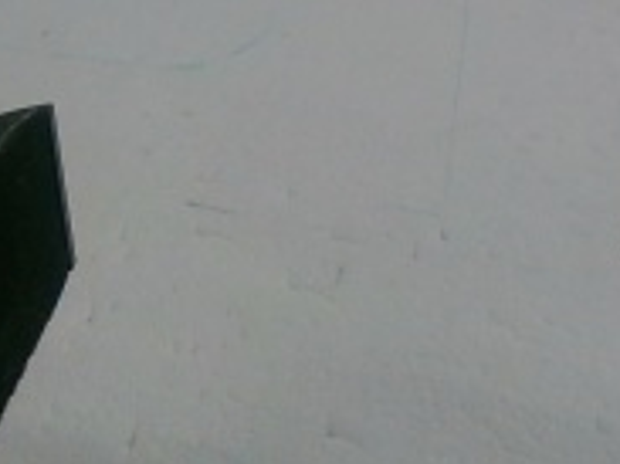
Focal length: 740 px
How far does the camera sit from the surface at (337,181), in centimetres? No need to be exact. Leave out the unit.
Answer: 20
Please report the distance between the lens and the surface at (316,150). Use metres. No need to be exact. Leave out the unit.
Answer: 0.21
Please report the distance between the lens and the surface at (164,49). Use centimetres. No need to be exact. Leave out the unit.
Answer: 26
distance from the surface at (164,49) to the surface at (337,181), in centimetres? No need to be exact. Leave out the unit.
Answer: 9
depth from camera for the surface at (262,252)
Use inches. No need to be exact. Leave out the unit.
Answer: 7
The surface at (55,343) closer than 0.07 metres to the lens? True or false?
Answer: False.
